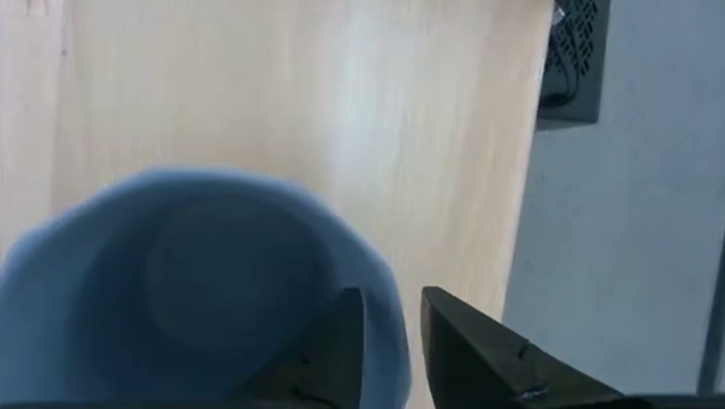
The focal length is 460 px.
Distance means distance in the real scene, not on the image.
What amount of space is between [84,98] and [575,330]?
4.963ft

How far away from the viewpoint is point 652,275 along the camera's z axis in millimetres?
1462

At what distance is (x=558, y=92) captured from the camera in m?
0.684

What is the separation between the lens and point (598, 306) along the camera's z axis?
4.662ft

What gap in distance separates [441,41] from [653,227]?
60.22 inches

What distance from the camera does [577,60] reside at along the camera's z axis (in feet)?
2.243

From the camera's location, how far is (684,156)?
4.777 ft

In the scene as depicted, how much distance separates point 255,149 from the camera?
0.185m

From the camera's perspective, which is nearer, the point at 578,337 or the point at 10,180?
the point at 10,180

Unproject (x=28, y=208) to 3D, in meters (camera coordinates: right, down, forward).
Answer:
(-0.222, 0.003, 0.296)

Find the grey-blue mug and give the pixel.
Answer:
[177, 300]

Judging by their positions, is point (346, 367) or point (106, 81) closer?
point (346, 367)

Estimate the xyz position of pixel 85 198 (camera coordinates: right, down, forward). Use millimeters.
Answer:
(-106, -2, 172)

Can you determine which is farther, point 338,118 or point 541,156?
point 541,156

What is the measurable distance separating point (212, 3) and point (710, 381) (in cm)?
197.1

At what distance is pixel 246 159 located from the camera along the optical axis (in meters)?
0.185

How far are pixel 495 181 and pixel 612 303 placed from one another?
145.2cm

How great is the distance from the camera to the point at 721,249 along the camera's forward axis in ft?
4.997
